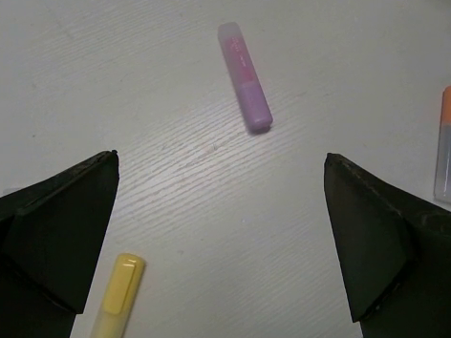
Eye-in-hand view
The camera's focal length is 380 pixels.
From the camera's angle, does the yellow highlighter near (109,327) head right if it's pushed at the purple highlighter near (249,92)? Yes
An arm moving in from the image's right side grabs the first object it reaches horizontally. Which is it, the purple highlighter near (249,92) or the yellow highlighter near (109,327)? The purple highlighter
Suppose the image is rotated 180 degrees. Which of the yellow highlighter near (109,327) or the purple highlighter near (249,92) would end up nearer the top edge? The yellow highlighter
